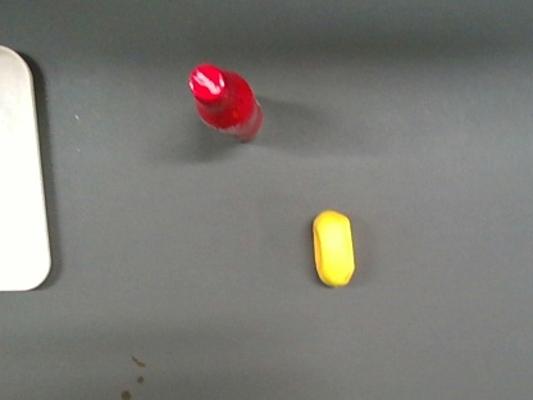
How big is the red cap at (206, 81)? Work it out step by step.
True span ≈ 2.8 cm
Edge pixels: (206, 64), (206, 103)
Span in pixels = 103 − 64 = 39 px
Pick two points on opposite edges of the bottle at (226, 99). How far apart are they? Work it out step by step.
True span ≈ 4.8 cm
Edge pixels: (212, 127), (238, 76)
Span in pixels = √((238 − 212)² + (127 − 76)²) = 57 px
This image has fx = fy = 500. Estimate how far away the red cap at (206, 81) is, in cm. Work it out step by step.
Depth = focal length × true span ÷ span in pixels = 500 × 2.8 ÷ 39 = 35.9 cm
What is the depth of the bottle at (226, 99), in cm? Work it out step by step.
Depth = focal length × true span ÷ span in pixels = 500 × 4.8 ÷ 57 = 42.1 cm
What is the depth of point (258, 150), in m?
0.55
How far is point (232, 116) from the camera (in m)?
0.41
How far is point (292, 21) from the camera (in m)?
0.53
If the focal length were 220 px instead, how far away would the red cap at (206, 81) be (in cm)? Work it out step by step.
Depth = focal length × true span ÷ span in pixels = 220 × 2.8 ÷ 39 = 15.8 cm
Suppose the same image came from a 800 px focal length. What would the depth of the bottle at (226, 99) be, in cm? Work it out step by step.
Depth = focal length × true span ÷ span in pixels = 800 × 4.8 ÷ 57 = 67.4 cm
